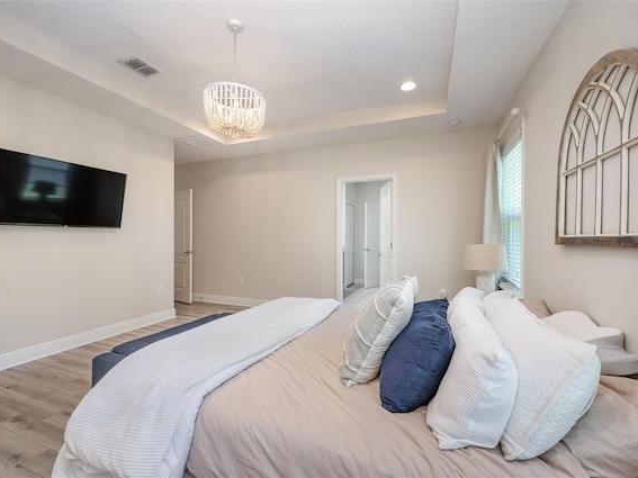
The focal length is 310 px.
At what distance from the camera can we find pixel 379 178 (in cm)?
430

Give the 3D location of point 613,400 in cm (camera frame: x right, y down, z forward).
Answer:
(85, 47, 91)

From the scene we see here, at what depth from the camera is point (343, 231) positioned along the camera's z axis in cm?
456

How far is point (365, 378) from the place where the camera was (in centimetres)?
135

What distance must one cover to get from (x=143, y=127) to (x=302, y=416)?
3.97 m

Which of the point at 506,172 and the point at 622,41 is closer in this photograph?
the point at 622,41

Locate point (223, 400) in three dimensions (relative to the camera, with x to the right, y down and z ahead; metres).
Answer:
(-0.38, 0.64, 1.19)

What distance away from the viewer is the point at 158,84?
310 centimetres

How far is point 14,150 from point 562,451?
13.4 feet

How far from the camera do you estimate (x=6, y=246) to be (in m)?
2.62

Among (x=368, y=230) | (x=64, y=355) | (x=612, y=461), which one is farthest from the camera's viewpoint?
(x=368, y=230)

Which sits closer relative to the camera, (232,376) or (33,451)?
(232,376)

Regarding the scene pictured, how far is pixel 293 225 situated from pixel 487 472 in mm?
4135

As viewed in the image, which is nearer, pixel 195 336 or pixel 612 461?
pixel 612 461

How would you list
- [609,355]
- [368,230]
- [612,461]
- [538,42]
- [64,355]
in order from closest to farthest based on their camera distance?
[612,461]
[609,355]
[538,42]
[64,355]
[368,230]

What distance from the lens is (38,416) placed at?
1.94 metres

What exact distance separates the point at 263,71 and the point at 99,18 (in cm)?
126

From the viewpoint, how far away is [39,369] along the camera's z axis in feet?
8.57

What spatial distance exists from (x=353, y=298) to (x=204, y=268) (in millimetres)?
2842

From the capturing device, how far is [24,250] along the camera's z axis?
9.00 ft

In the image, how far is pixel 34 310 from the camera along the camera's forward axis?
282 centimetres

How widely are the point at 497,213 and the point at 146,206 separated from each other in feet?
13.6

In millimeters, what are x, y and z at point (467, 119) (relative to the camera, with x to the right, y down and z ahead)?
(1705, -1372, 3565)
